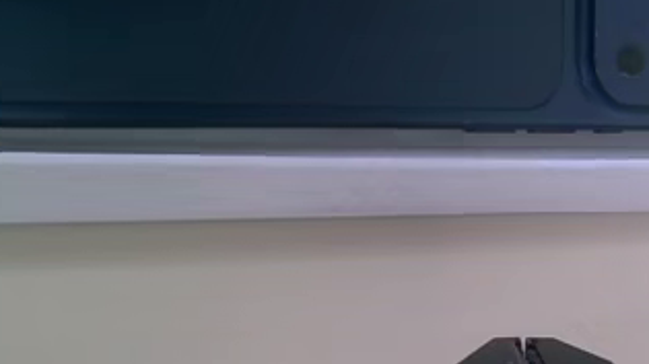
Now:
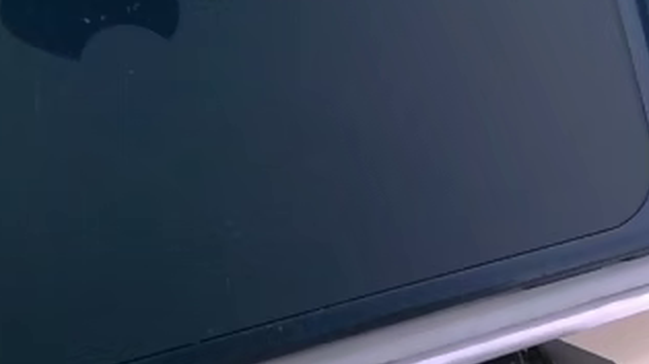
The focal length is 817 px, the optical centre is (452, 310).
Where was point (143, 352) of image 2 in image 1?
moved
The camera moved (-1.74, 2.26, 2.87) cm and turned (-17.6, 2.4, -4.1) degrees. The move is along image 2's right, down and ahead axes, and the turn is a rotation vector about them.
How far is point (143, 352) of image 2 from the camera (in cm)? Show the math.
Match in image 1: it moved, so can't triangulate
Depth by eye ≈ 7.3 cm
